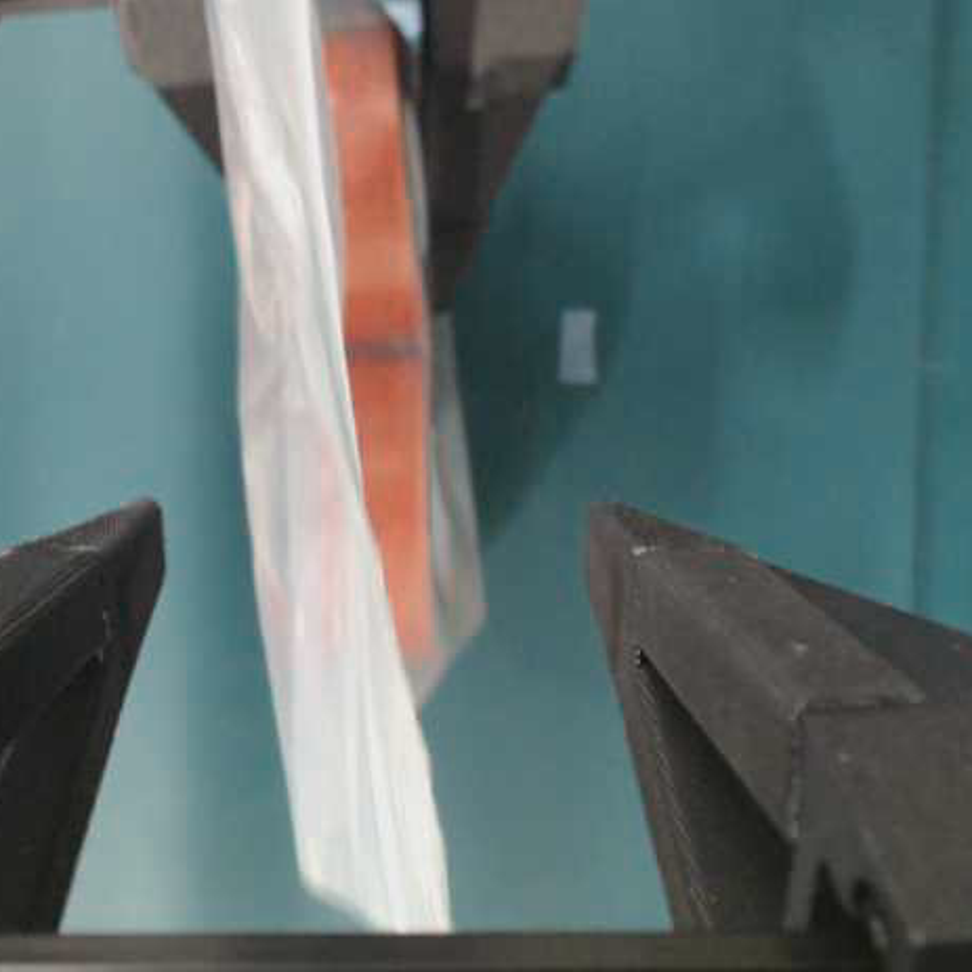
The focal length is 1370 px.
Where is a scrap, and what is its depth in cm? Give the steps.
Pixel: (574, 347)
Edge pixels: (578, 307), (578, 387)
Apparent size = 387 - 307 = 80 px
True size ≈ 2.0 cm
Depth = focal length * true size / apparent size = 1370 * 2.0 / 80 = 34.2 cm
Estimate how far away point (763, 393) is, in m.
0.34
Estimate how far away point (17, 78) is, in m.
0.35
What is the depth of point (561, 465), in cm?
34.8
